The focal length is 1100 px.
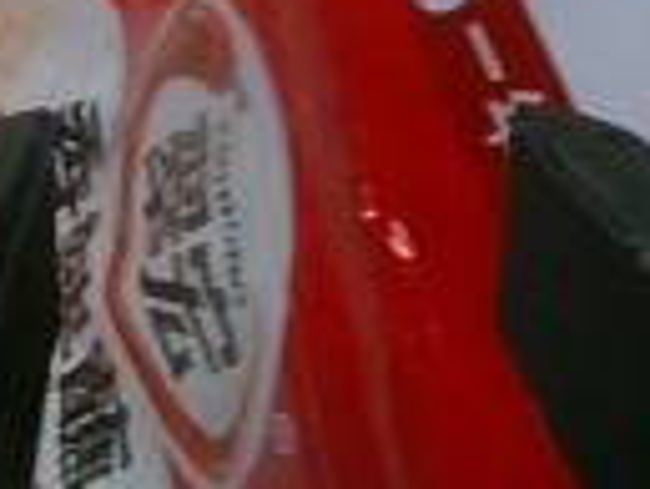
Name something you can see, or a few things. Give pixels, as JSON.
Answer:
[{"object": "red bag", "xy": [304, 284]}]

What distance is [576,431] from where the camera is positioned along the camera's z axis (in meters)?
0.090

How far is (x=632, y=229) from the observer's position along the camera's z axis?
0.083 m

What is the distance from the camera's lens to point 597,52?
1.135 ft

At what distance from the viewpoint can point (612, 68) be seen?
1.135 ft

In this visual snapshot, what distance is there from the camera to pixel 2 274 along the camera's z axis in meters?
0.078

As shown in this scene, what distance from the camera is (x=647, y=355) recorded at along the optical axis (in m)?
0.080

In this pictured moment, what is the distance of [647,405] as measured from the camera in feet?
0.263
